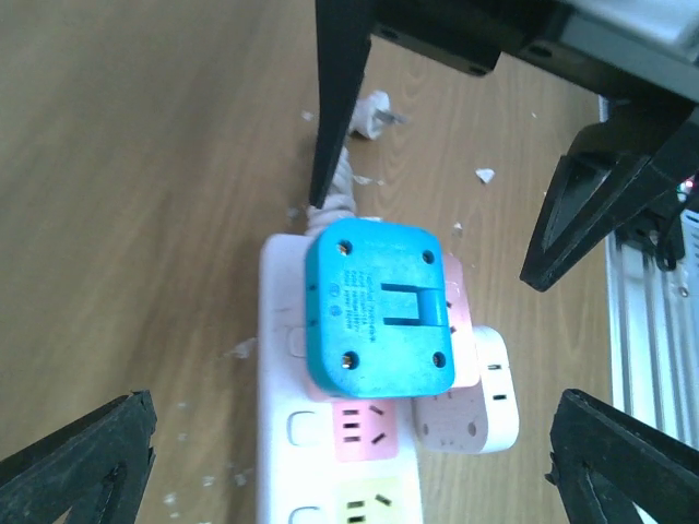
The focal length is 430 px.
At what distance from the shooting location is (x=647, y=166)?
141 millimetres

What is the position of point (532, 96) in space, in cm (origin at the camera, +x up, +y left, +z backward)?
(16.2, -17.5, -40.4)

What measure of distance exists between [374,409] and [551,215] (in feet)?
0.412

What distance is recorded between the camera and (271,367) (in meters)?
0.211

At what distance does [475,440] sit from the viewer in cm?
18.3

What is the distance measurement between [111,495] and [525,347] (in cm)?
27.8

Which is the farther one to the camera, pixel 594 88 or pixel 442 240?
pixel 442 240

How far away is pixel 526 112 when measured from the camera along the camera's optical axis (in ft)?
1.291

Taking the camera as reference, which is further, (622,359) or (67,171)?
(622,359)

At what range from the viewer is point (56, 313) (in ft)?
0.703

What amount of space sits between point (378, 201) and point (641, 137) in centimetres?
17.5

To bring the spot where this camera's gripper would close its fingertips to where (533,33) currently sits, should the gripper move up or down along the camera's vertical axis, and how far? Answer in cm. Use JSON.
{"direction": "up", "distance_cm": 10.8}

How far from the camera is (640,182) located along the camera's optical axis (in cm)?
14.4

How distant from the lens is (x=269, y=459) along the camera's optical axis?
0.196 m

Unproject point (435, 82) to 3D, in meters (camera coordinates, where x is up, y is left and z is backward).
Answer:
(0.159, -0.075, -0.367)

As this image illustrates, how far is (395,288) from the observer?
16.1 cm

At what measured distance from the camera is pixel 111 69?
272mm

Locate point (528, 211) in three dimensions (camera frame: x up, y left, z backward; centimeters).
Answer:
(4.5, -14.7, -34.8)

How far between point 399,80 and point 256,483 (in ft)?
1.018

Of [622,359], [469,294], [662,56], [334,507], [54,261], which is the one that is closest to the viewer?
[662,56]

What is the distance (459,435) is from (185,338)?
0.485 feet

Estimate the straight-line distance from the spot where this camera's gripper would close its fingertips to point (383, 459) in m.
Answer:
0.133

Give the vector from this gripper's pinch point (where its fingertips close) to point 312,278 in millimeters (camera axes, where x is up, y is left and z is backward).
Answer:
(30, 13, -54)

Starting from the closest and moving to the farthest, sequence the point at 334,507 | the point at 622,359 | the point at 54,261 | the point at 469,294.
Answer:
the point at 334,507, the point at 54,261, the point at 469,294, the point at 622,359

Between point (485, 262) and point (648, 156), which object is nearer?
point (648, 156)

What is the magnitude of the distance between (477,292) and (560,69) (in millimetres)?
182

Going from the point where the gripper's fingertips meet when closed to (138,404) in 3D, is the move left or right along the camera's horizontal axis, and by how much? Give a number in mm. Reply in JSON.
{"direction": "left", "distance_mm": 45}
